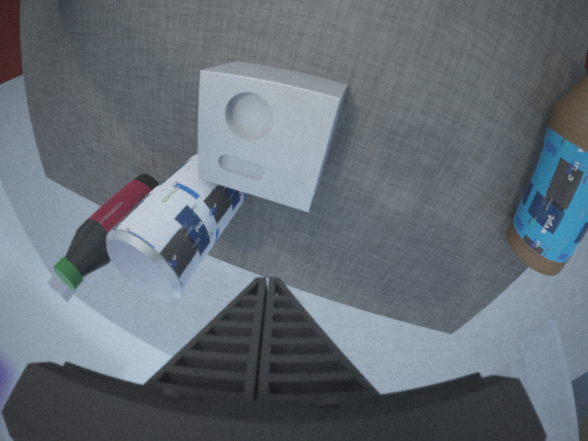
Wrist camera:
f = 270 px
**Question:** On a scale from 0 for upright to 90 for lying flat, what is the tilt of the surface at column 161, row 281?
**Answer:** About 90 degrees

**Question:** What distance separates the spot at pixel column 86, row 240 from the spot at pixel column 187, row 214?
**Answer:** About 0.119 meters

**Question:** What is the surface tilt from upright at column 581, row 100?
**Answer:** About 14 degrees

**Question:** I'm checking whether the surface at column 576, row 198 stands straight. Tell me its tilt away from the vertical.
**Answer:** About 61 degrees

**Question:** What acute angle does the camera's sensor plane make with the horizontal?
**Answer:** About 41 degrees

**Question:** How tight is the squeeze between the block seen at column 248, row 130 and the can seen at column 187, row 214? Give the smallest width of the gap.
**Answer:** About 0.005 meters

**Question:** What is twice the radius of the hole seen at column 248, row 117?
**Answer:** About 0.031 meters

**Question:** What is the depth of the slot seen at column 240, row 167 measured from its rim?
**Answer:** About 0.003 meters

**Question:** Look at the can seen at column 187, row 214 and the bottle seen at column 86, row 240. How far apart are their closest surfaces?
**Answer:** About 0.047 meters

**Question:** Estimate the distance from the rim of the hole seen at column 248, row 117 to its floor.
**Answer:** About 0.008 meters

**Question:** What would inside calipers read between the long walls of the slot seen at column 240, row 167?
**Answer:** About 0.013 meters

